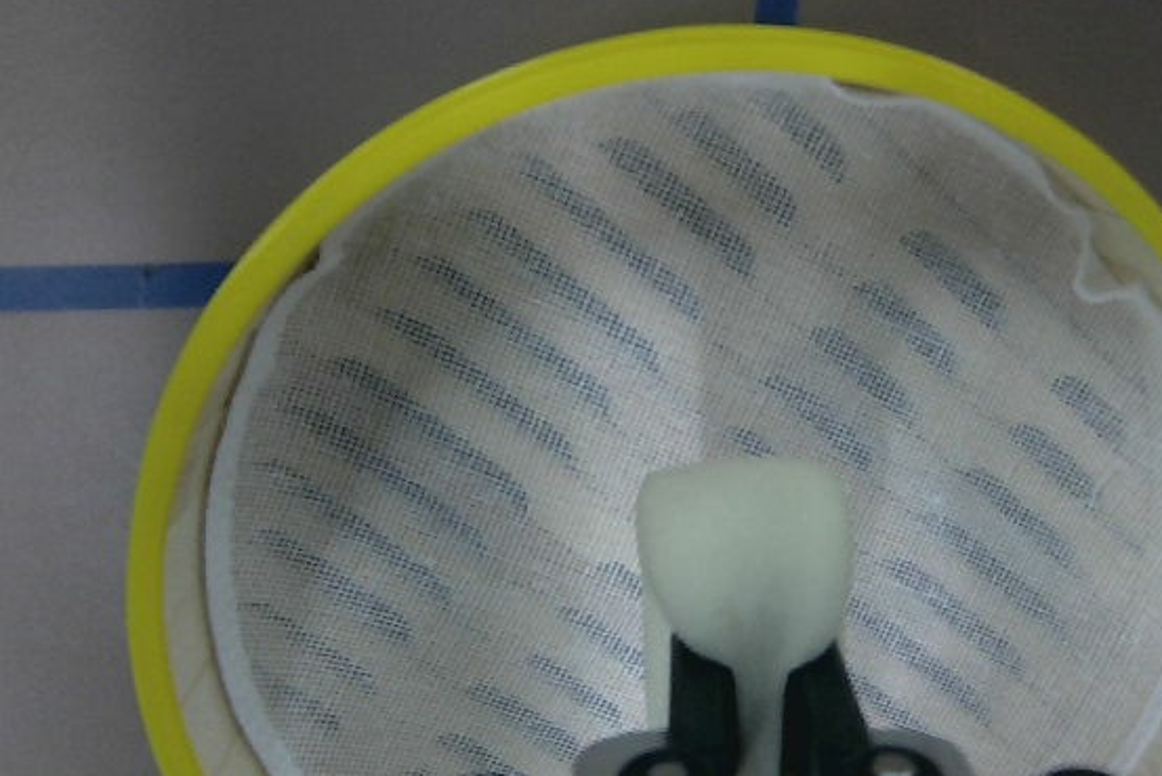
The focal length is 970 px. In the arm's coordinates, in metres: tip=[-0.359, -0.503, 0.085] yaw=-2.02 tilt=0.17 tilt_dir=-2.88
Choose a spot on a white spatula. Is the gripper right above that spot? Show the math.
White spatula: at (744, 543)
Going straight down, the gripper lands at: (753, 693)
Gap right in the picture ≈ -0.003 m
Gap up in the picture ≈ 0.031 m
Picture right, in the arm's axes = (cos(yaw), sin(yaw)) = (cos(-2.02), sin(-2.02)) = (-0.434, -0.901)
Picture up, in the arm's axes = (-sin(yaw), cos(yaw)) = (0.901, -0.434)
Move = gap right × picture right + gap up × picture up = -0.003 × (-0.434, -0.901) + 0.031 × (0.901, -0.434) = (0.029, -0.011) m
New position = tip + move = (-0.359, -0.503) + (0.029, -0.011) = (-0.330, -0.514) m
Length of the move = √(0.029² + (-0.011)²) = 0.031 m
Lined up (within 0.02 m)? 0.031 ≥ 0.02, so no
